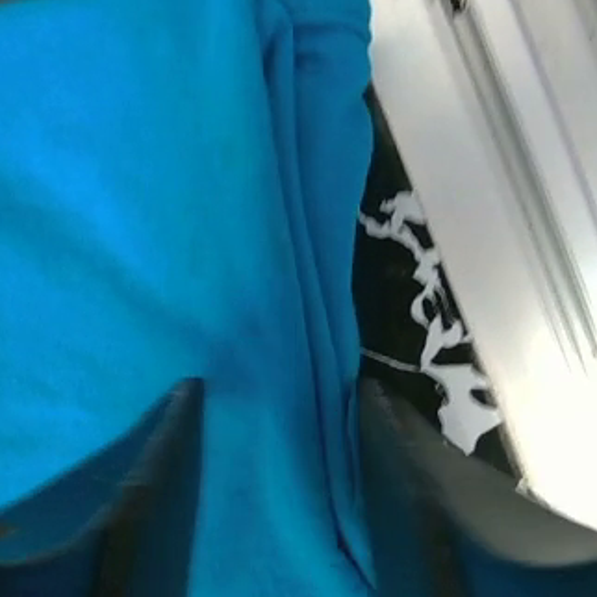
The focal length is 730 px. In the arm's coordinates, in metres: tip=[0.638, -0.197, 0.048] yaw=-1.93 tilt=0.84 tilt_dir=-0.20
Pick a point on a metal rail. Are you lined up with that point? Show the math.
Metal rail: at (557, 219)
Where the gripper would land, going straight down: (276, 395)
Error right in the image ≈ 0.059 m
Error up in the image ≈ 0.036 m
Image right, in the arm's axes = (cos(yaw), sin(yaw)) = (cos(-1.93), sin(-1.93)) = (-0.352, -0.936)
Image up, in the arm's axes = (-sin(yaw), cos(yaw)) = (0.936, -0.352)
Move = error right × image right + error up × image up = 0.059 × (-0.352, -0.936) + 0.036 × (0.936, -0.352) = (0.013, -0.068) m
New position = tip + move = (0.638, -0.197) + (0.013, -0.068) = (0.651, -0.265) m
Distance to move = √(0.013² + (-0.068)²) = 0.069 m
Lined up (within 0.02 m)? 0.069 ≥ 0.02, so no
